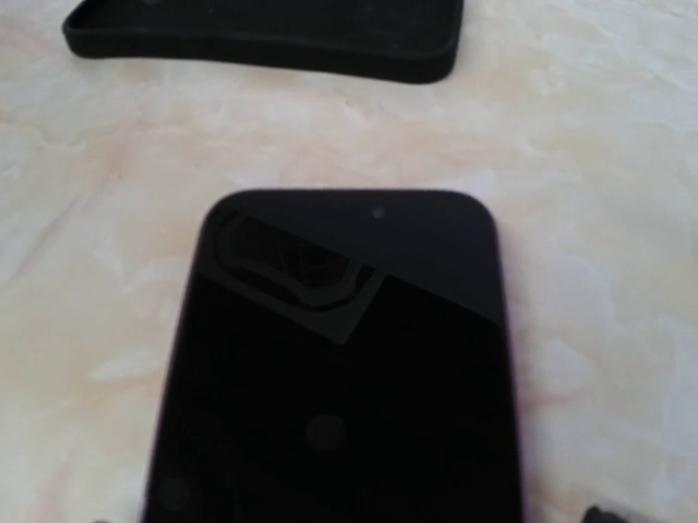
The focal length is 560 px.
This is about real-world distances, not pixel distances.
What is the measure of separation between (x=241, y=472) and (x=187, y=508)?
0.012 m

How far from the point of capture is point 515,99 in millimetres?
172

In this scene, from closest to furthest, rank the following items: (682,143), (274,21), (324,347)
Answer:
(324,347)
(682,143)
(274,21)

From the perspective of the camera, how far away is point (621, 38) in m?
0.195

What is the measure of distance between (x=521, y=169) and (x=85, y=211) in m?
0.125

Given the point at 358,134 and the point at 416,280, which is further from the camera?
the point at 358,134

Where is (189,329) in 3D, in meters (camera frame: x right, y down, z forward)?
(-0.033, 0.015, 0.117)

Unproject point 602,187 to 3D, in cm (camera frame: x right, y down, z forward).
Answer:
(7.3, -2.1, 14.9)

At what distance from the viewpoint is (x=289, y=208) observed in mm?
136

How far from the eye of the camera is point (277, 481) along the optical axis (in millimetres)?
99

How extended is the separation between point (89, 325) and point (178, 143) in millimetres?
64

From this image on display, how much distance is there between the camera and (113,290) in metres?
0.133

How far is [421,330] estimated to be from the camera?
0.116 m

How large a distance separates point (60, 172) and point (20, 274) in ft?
0.125

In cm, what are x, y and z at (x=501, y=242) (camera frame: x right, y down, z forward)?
(4.0, -0.5, 13.8)

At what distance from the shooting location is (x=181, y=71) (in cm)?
18.7

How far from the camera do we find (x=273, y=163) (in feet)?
0.516

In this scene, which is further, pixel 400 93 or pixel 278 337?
pixel 400 93

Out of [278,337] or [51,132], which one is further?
[51,132]

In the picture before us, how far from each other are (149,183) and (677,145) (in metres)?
0.163

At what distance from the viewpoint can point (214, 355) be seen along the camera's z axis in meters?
0.114

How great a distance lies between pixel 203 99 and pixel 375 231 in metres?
0.084

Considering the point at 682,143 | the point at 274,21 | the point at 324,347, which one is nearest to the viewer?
the point at 324,347
